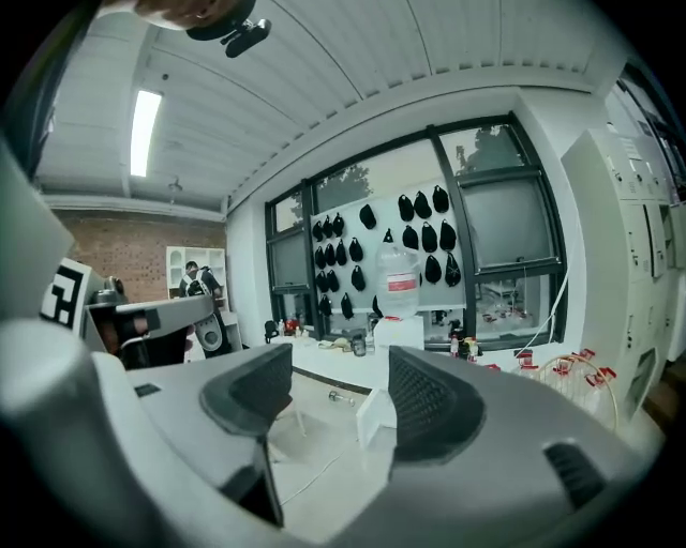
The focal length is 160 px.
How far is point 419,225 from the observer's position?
1.407 m

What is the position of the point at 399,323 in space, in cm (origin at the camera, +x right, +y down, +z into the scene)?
(35.1, 33.6, 93.5)

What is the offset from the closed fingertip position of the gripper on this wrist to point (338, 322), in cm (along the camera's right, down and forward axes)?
(-4.1, 62.4, 187.6)

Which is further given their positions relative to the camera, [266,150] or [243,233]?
[243,233]

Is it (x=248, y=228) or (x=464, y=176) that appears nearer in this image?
(x=464, y=176)

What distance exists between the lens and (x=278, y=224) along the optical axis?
8.319 ft

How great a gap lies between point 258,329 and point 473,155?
3.432m

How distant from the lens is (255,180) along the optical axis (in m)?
2.158

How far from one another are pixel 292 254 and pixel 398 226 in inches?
57.75

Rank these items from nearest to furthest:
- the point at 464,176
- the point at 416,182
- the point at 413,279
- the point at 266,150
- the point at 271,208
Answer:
1. the point at 413,279
2. the point at 464,176
3. the point at 416,182
4. the point at 266,150
5. the point at 271,208

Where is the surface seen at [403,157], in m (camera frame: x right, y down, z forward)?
(0.651, -1.179, 1.456)

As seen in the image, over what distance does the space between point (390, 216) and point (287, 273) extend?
1590 millimetres

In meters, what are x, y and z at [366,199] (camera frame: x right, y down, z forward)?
(0.264, -0.766, 1.690)

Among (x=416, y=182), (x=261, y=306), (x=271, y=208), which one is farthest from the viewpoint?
(x=271, y=208)

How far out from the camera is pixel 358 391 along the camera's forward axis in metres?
1.380

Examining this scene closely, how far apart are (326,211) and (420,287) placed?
1411 mm

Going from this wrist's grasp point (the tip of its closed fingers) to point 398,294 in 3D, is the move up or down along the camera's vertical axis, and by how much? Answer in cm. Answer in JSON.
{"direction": "down", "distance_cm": 10.0}

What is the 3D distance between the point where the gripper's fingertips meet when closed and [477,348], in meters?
1.448

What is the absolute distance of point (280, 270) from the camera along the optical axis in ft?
7.824

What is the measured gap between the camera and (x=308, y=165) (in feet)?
5.981

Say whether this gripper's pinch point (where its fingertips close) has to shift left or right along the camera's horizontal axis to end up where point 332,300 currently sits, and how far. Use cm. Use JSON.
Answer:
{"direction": "left", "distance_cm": 10.5}

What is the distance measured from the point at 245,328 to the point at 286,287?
3.851ft

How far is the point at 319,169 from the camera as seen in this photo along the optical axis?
76.34 inches

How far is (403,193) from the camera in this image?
146.9cm

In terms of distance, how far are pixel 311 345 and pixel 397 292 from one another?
140.8cm

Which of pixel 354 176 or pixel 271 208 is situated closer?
pixel 354 176

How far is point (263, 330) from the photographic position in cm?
223.4
